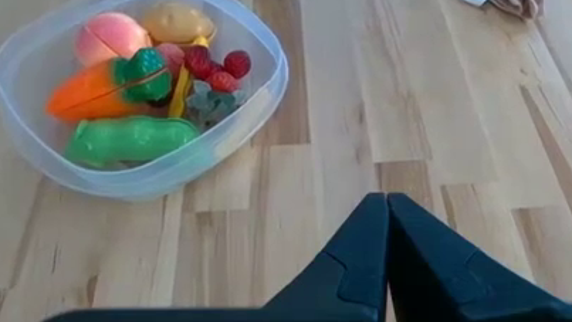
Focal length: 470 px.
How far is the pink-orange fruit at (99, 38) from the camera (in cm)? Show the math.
Physical span: about 4.6 cm
Opposite edges: (75, 45), (143, 28)
Apparent span = sqrt((143 - 75)^2 + (45 - 28)^2) = 70 px
Depth = focal length * physical span / apparent span = 470 * 4.6 / 70 = 30.9 cm
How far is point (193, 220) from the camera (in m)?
0.29
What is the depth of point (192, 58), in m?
0.32
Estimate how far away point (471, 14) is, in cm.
43.4
